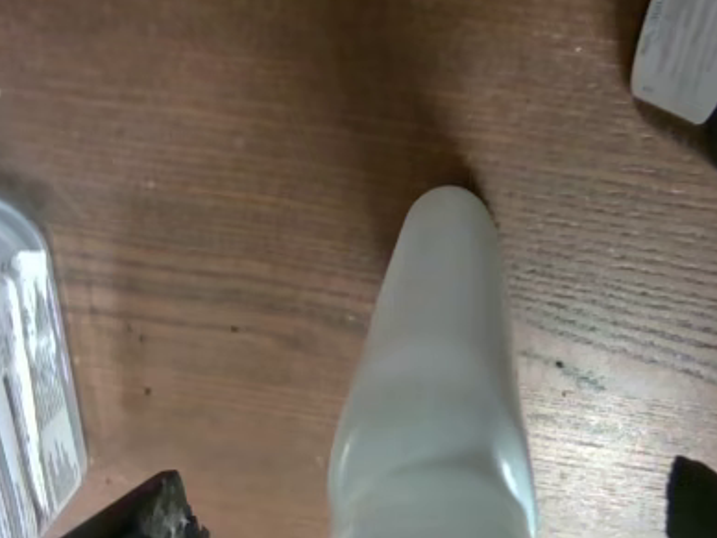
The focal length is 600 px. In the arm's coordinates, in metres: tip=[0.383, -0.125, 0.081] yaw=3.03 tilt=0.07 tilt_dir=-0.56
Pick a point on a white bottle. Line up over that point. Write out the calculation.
White bottle: at (431, 464)
Going straight down, the gripper lands at: (425, 283)
Offset right in the image ≈ 0.005 m
Offset up in the image ≈ 0.016 m (measured in the arm's xy plane; from this camera angle, the point appears below the landing spot)
Image right, in the arm's axes = (cos(yaw), sin(yaw)) = (cos(3.03), sin(3.03)) = (-0.994, 0.111)
Image up, in the arm's axes = (-sin(yaw), cos(yaw)) = (-0.111, -0.994)
Move = offset right × image right + offset up × image up = 0.005 × (-0.994, 0.111) + 0.016 × (-0.111, -0.994) = (-0.007, -0.015) m
New position = tip + move = (0.383, -0.125) + (-0.007, -0.015) = (0.376, -0.140) m
Distance to move = √((-0.007)² + (-0.015)²) = 0.017 m
Already lined up (within 0.02 m)? 0.017 < 0.02, so yes
